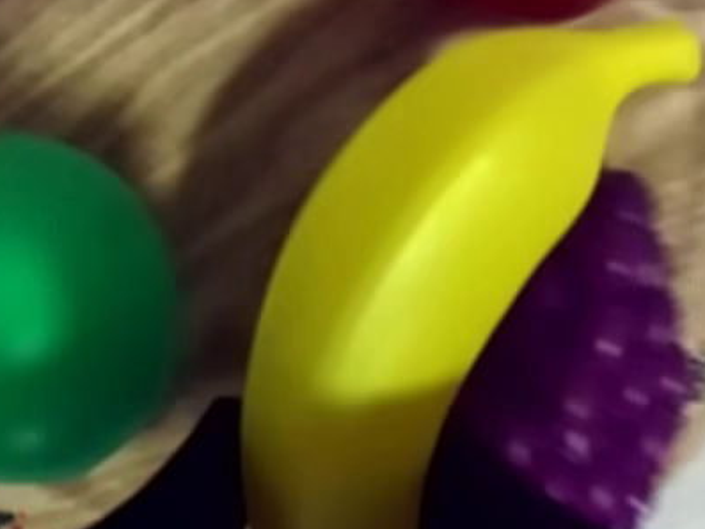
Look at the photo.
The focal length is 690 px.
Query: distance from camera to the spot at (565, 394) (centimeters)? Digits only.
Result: 15.2
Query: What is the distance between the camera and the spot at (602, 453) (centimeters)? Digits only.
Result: 15.6
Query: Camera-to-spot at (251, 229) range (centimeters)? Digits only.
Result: 16.6
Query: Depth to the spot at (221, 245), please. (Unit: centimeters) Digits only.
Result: 16.6
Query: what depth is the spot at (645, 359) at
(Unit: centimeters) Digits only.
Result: 15.6
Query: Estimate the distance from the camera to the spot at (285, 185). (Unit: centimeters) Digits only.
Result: 16.4
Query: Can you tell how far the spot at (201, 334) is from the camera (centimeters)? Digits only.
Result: 17.3
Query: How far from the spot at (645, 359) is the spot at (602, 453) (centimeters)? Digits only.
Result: 2.5
